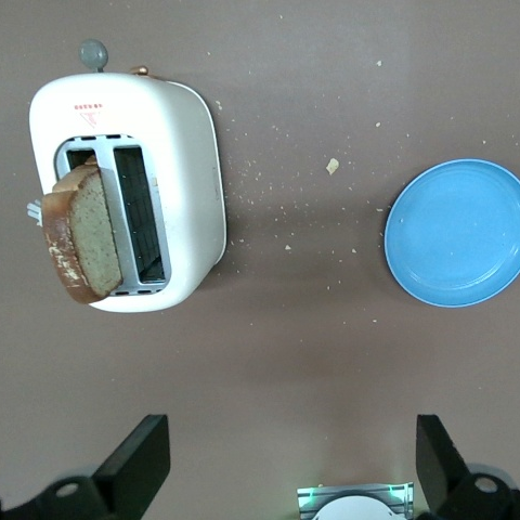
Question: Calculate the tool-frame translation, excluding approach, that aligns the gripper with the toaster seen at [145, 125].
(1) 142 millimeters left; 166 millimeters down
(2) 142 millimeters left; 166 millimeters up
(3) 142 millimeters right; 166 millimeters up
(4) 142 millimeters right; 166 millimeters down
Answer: (2)

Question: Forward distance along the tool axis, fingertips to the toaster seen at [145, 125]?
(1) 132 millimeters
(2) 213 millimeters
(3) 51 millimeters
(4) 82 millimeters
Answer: (2)

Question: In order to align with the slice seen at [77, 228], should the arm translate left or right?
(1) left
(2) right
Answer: (1)

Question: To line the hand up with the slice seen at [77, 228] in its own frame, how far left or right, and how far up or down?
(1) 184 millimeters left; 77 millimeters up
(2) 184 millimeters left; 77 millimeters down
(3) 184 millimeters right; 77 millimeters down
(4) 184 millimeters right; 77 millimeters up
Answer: (1)

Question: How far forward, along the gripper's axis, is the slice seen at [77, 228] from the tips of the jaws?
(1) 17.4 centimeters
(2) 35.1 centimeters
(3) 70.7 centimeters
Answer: (1)

